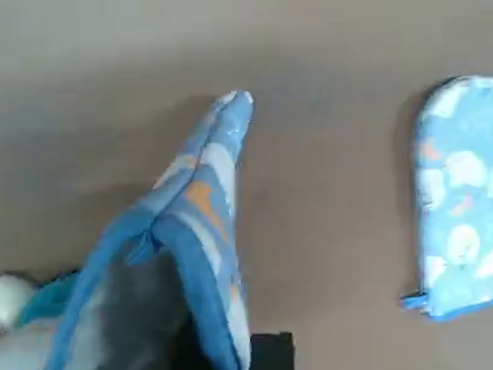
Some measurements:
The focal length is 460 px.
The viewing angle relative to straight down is 22 deg.
